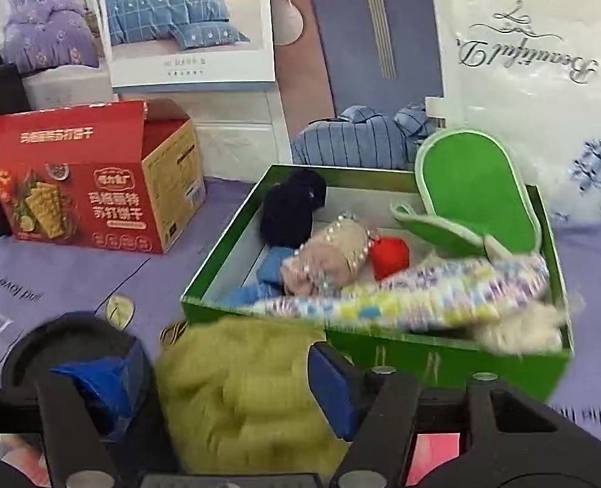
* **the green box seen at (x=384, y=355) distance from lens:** 297mm
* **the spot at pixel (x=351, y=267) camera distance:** 392mm
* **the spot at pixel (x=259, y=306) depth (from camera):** 317mm
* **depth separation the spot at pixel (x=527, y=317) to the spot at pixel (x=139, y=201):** 188mm
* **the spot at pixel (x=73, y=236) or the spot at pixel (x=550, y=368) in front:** the spot at pixel (x=550, y=368)
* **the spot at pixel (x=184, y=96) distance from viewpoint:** 503mm
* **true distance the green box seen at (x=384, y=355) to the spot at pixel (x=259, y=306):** 92mm
